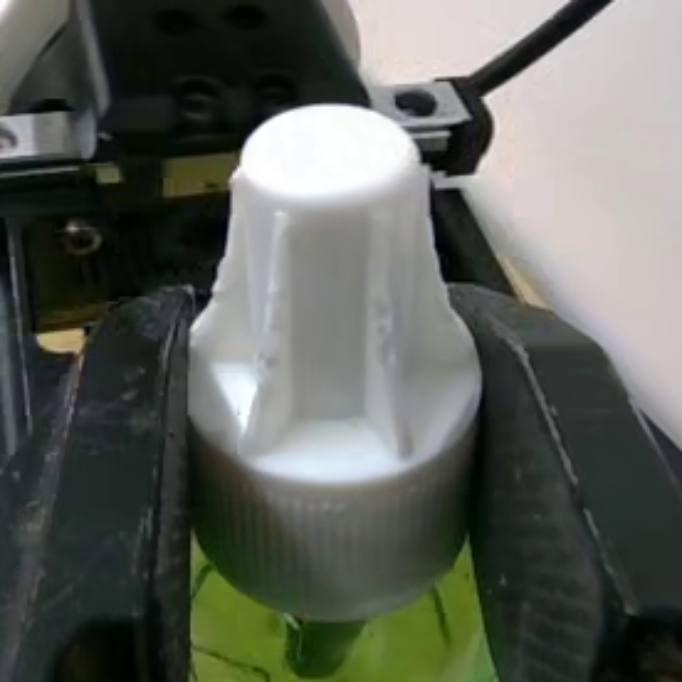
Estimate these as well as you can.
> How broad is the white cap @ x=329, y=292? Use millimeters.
around 24 millimeters
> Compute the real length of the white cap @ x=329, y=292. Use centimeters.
around 4.5 centimeters
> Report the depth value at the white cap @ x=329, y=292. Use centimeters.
around 7.5 centimeters
